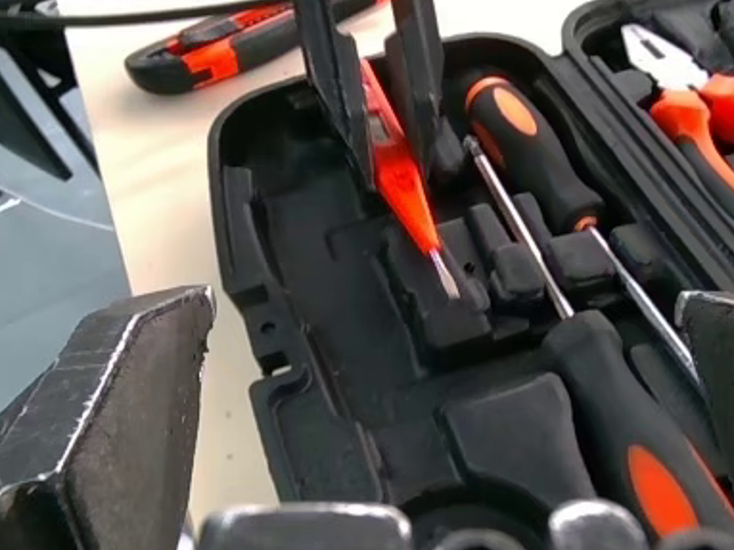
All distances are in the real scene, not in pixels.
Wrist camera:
distance from pixel (407,35) to pixel (273,229) is roughly 8.4 centimetres
Along the camera's viewing axis, pixel (284,330) is 22.7 centimetres out.
The distance between the lens and pixel (273,229) is 28.4 centimetres.
The nearer to the camera, of pixel (692,338) and pixel (407,35), is pixel (692,338).
The front-to-back separation from pixel (349,148) back to pixel (267,152) is 4.7 centimetres.
Pixel (564,43) is at a depth of 30.6 centimetres.
